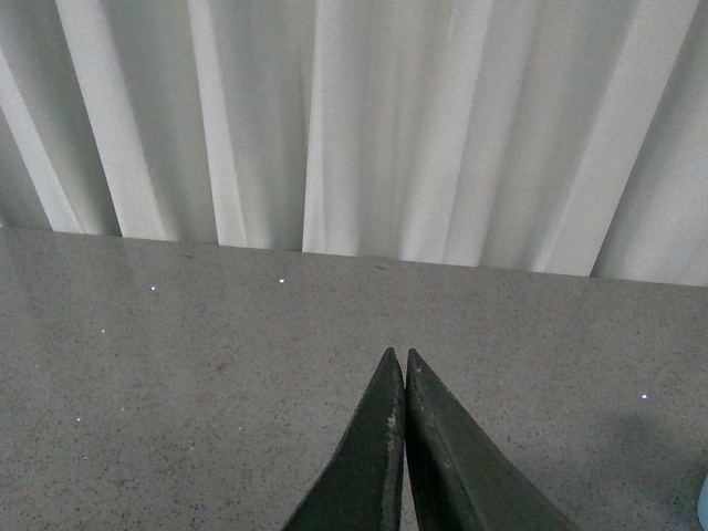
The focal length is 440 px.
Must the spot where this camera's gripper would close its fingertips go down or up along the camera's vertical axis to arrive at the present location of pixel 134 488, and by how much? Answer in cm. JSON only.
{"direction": "down", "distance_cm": 15.1}

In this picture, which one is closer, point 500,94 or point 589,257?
point 500,94

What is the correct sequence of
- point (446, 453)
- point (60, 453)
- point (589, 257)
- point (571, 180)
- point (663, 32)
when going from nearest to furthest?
1. point (446, 453)
2. point (60, 453)
3. point (663, 32)
4. point (571, 180)
5. point (589, 257)

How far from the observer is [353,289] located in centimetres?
60.9

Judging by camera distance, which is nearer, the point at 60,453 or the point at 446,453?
the point at 446,453

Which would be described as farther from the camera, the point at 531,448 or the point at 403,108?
the point at 403,108

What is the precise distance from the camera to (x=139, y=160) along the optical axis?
0.609 m

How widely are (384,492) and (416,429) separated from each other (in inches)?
0.83

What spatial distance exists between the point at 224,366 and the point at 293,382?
3.13 inches

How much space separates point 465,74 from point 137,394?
0.492 meters

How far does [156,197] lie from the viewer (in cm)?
64.6

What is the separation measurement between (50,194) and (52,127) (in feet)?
0.362

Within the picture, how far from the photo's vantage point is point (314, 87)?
0.524 meters

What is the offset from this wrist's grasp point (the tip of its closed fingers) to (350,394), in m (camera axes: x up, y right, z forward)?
(-0.101, -0.012, 0.340)

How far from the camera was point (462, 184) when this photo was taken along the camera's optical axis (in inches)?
23.53

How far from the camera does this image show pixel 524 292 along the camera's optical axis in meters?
0.609

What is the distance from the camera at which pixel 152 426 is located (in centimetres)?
40.1

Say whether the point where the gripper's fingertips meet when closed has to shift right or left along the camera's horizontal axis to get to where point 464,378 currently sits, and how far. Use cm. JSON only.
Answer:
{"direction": "right", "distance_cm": 10.7}

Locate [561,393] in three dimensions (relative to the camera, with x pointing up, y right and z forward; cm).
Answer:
(-12.4, 21.3, 44.9)

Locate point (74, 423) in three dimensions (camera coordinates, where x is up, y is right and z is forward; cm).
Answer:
(-13.9, -25.6, 40.2)

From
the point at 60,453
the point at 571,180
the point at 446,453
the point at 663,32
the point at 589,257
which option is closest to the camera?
the point at 446,453

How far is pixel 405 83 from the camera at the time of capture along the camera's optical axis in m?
0.548

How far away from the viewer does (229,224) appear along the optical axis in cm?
66.6

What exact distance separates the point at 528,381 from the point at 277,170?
16.89 inches

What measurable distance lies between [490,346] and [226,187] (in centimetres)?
41.0

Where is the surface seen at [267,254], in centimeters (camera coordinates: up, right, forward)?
(2.7, -13.5, 69.2)

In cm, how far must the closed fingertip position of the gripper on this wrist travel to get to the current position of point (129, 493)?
34.1
